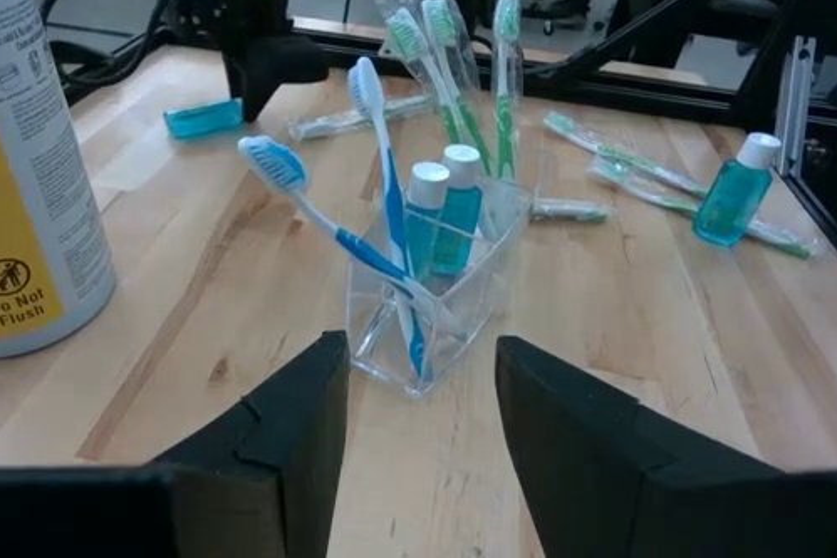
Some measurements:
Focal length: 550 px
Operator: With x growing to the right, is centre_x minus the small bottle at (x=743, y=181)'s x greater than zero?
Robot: no
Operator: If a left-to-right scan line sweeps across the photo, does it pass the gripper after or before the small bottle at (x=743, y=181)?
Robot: before
